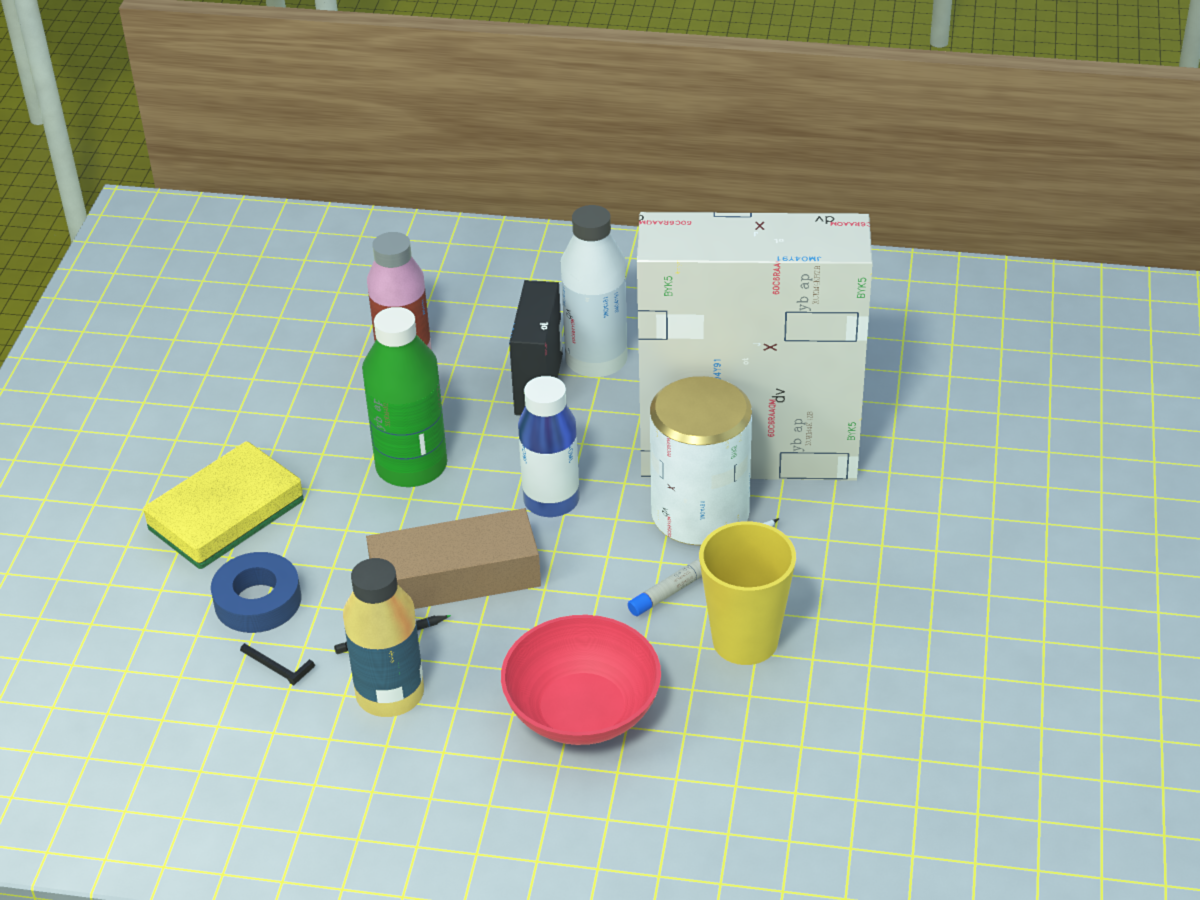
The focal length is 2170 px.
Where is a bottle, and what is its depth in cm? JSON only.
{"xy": [404, 402], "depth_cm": 162.0}
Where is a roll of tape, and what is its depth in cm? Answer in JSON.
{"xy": [263, 607], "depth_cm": 156.2}
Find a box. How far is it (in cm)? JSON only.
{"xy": [535, 337], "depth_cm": 168.7}
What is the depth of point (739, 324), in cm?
157.0
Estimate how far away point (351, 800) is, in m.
1.455
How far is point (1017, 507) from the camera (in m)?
1.644
